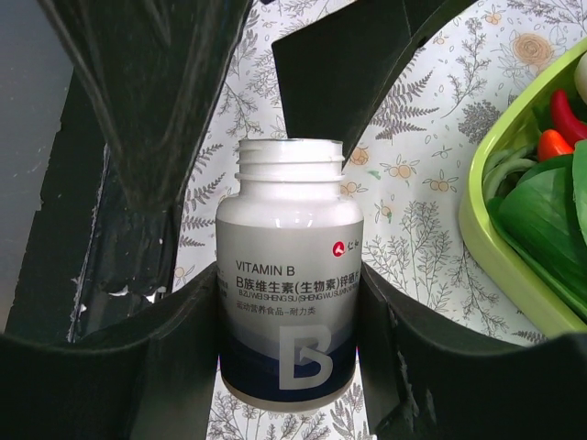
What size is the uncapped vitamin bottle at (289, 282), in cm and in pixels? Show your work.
Physical size ≈ 8.5 cm
Opposite edges: (289, 139), (289, 411)
Size in the image = 411 − 139 = 272 px
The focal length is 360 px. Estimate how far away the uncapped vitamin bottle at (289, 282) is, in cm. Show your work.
Depth = focal length × physical size / size in the image = 360 × 8.5 / 272 = 11.2 cm
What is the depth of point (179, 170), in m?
0.081
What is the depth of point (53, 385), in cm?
4.6
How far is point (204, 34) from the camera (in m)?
0.070
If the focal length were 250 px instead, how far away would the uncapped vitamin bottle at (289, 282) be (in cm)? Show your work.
Depth = focal length × physical size / size in the image = 250 × 8.5 / 272 = 7.8 cm
